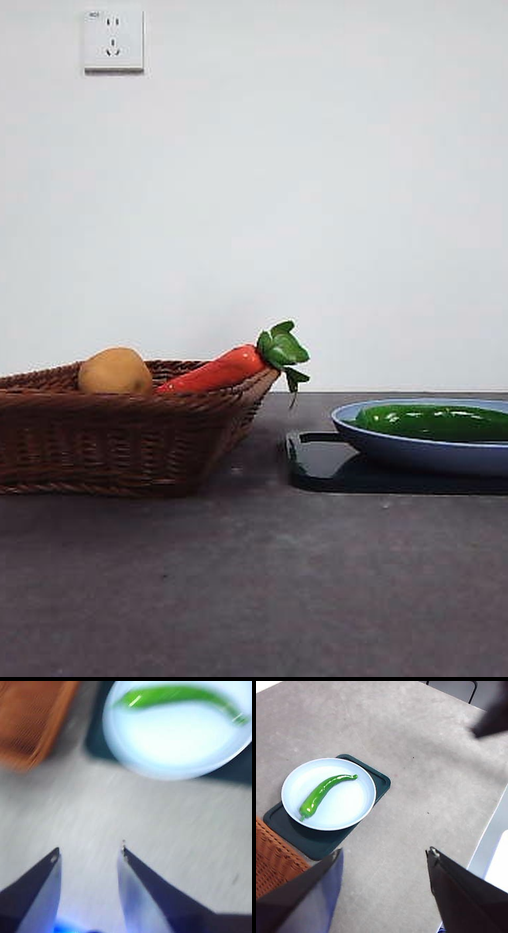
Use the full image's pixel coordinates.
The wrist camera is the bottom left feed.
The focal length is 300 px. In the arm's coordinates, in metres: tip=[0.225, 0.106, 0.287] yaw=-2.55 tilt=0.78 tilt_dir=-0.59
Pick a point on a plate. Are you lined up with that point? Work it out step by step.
Plate: pixel (184, 744)
Going straight down, the gripper lands at: (167, 893)
Offset right in the picture ≈ 0.037 m
Offset up in the picture ≈ 0.188 m
Picture right, in the arm's axes = (cos(yaw), sin(yaw)) = (cos(-2.55), sin(-2.55)) = (-0.830, -0.558)
Picture up, in the arm's axes = (-sin(yaw), cos(yaw)) = (0.558, -0.830)
Move = offset right · picture right + offset up · picture up = 0.037 · (-0.830, -0.558) + 0.188 · (0.558, -0.830) = (0.074, -0.177) m
Goal = tip + move = (0.225, 0.106) + (0.074, -0.177) = (0.299, -0.071) m
Distance to move = √(0.074² + (-0.177)²) = 0.192 m
Lined up (within 0.02 m)? 0.192 ≥ 0.02, so no
